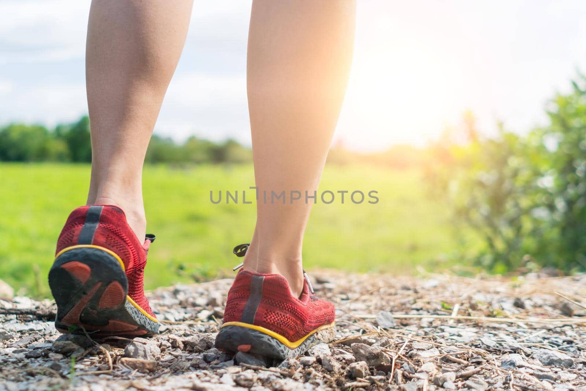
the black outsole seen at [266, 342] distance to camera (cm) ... 75
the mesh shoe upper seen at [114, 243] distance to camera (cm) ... 73
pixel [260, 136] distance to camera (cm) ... 75
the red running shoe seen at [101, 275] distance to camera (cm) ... 69
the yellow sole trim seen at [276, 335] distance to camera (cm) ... 76
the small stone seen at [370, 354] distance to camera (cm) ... 80
